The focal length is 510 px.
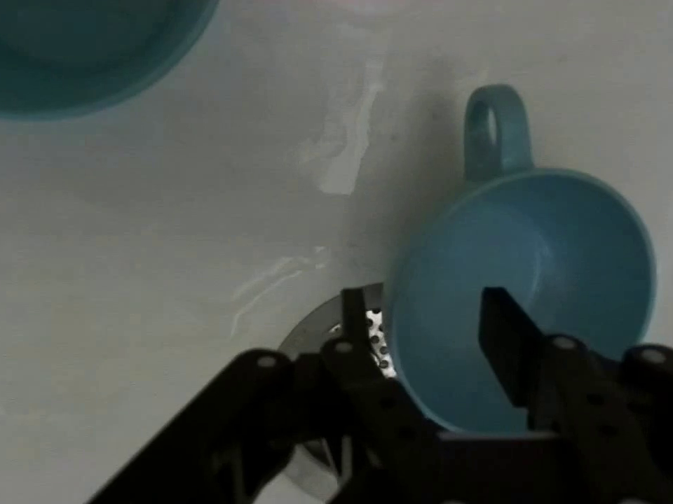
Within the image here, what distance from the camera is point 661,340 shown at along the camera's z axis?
0.265 meters

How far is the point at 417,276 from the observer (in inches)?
8.32

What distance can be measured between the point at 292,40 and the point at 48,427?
0.175 meters

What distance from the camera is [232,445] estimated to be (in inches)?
3.68

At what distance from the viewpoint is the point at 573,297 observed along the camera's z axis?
215mm

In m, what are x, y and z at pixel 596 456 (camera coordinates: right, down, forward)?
(0.040, 0.032, 0.079)

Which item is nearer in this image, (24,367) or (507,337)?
(507,337)

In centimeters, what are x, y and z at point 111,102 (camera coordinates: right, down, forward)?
(-5.1, -3.4, 11.7)

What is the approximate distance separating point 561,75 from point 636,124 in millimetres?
45

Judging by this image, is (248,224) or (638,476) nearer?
(638,476)

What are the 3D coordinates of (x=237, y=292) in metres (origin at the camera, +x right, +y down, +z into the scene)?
(-0.040, 0.016, 0.205)

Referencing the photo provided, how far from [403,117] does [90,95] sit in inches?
4.53

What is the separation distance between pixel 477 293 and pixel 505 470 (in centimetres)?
14.0

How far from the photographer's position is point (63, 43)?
162 mm

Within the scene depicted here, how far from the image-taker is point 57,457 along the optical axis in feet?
0.672

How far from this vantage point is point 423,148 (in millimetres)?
207

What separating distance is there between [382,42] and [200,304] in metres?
0.122

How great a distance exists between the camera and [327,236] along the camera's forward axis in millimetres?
208

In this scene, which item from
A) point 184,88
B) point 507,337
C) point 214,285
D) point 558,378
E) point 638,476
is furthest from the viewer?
point 214,285

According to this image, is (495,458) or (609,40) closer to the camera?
(495,458)

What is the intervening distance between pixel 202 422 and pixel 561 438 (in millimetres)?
66

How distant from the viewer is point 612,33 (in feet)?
0.689

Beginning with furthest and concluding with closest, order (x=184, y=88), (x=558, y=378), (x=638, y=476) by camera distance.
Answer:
1. (x=184, y=88)
2. (x=558, y=378)
3. (x=638, y=476)
